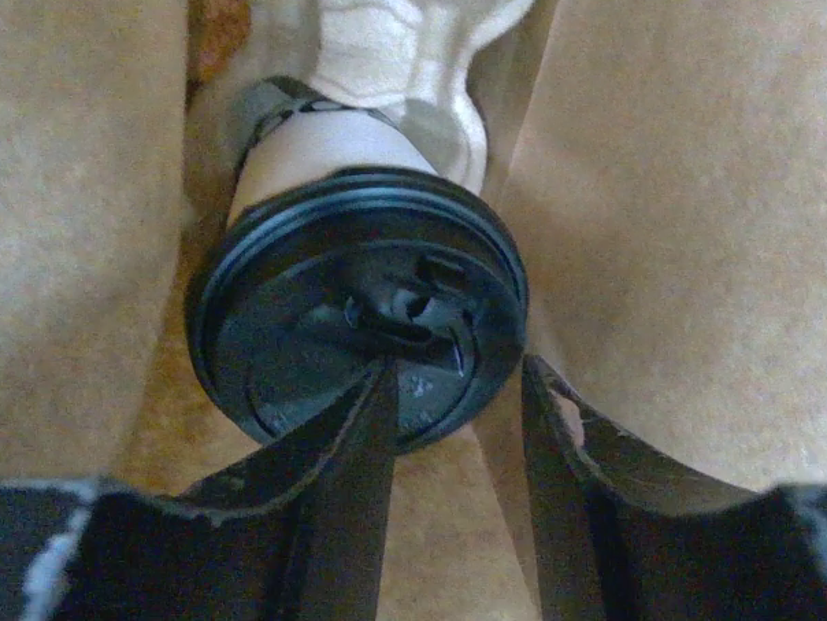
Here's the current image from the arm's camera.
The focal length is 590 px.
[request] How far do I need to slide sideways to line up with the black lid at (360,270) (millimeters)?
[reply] It comes to 25 mm to the left.
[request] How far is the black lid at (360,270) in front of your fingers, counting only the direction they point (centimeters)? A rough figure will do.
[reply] 2 cm along the approach axis.
